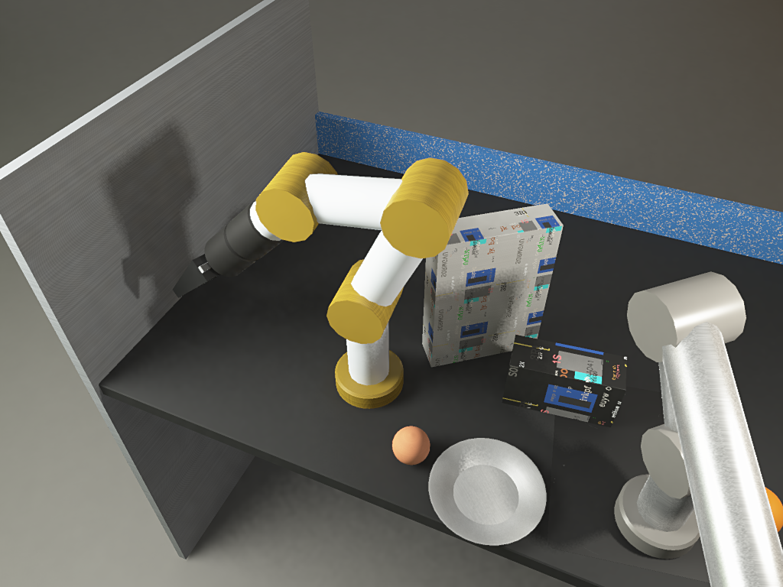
Comparing the spot at x=515, y=65 with the plate located at x=487, y=491, the object at greater depth is the spot at x=515, y=65.
Comparing the spot at x=329, y=336 with the ball located at x=410, y=445, the object at greater depth is the spot at x=329, y=336.
Comparing the spot at x=128, y=209 with the spot at x=51, y=33, the object at greater depth is the spot at x=51, y=33.
Comparing the spot at x=503, y=465 with the spot at x=687, y=375, the object at greater depth is the spot at x=503, y=465.
Measured from the camera, the box located at x=565, y=381 is ninety-seven centimetres away.
